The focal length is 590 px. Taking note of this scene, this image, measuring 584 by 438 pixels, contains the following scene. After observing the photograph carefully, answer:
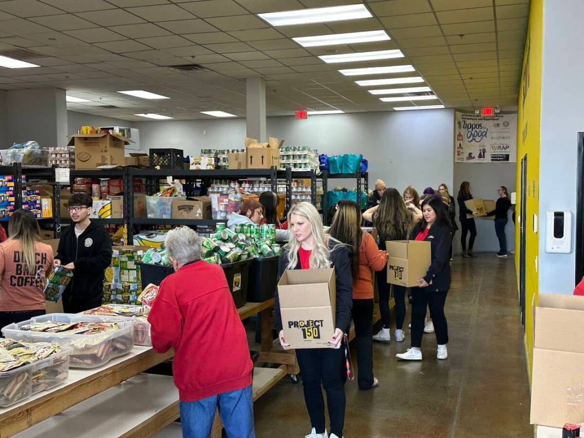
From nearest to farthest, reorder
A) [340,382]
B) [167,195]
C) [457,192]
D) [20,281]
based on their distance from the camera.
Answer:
[340,382] < [20,281] < [167,195] < [457,192]

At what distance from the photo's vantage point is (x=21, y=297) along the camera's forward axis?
405cm

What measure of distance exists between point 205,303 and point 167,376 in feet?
4.09

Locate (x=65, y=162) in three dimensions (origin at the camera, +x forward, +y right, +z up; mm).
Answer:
(7332, -2832, 708)

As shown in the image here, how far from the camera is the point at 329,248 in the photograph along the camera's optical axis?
3498 mm

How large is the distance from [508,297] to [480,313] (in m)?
1.30

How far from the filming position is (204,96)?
42.5 feet

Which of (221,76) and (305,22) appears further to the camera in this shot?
(221,76)

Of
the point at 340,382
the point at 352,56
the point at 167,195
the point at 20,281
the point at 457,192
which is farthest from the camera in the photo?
the point at 457,192

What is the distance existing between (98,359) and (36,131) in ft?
35.9

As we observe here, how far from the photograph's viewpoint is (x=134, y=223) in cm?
690

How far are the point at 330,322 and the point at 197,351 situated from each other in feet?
2.58

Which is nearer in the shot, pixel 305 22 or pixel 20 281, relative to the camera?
pixel 20 281

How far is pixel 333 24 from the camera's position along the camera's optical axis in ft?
24.2

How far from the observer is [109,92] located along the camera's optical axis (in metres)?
12.4

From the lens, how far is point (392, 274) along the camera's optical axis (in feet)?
17.4

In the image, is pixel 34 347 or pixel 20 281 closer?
pixel 34 347

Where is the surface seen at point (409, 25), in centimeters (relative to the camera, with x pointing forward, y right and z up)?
(737, 147, 243)

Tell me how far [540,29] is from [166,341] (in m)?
3.29

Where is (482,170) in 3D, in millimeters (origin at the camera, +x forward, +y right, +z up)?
(14984, 4865, 1237)

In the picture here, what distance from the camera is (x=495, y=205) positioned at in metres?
14.5

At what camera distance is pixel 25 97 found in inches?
484

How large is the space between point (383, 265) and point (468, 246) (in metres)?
10.6
